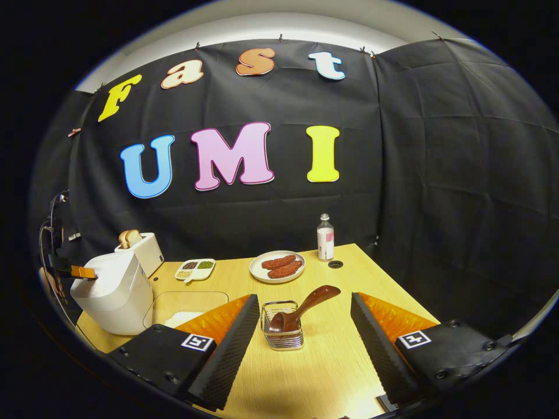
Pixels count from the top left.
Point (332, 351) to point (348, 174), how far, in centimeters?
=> 83.0 cm
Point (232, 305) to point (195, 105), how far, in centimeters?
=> 90.9 cm
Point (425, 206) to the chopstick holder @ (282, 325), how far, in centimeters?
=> 82.0 cm
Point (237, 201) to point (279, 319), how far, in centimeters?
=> 61.0 cm
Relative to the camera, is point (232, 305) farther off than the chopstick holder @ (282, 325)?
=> no
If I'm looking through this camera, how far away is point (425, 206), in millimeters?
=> 674 mm
